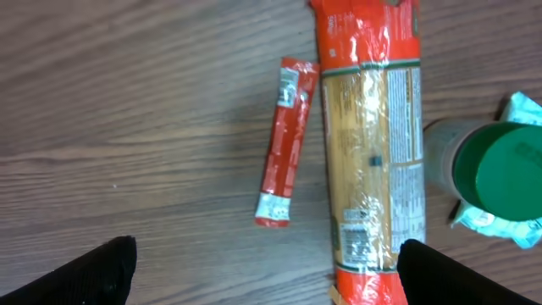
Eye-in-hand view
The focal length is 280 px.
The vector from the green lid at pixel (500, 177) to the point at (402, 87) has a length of 8.9 centimeters.
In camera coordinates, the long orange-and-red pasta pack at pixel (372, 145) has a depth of 22.5 centimeters.
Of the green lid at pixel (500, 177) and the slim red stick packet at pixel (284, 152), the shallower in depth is the green lid.
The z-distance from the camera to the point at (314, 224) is 27.5 centimeters.
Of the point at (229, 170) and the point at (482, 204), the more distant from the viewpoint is the point at (229, 170).
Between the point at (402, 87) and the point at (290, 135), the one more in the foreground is the point at (402, 87).
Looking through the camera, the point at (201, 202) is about 27.1 centimeters away.
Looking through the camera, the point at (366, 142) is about 22.6 centimeters away.
